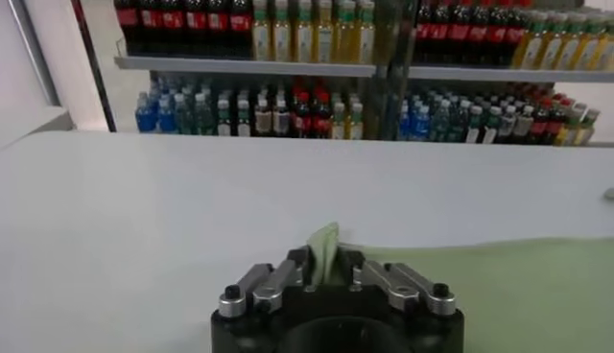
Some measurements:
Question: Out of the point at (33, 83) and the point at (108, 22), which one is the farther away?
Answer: the point at (33, 83)

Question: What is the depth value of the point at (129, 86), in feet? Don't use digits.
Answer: four feet

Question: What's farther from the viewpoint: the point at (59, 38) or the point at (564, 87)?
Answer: the point at (59, 38)

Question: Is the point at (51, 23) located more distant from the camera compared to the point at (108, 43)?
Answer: yes

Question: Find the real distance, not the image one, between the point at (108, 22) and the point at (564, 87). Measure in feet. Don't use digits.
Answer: six feet

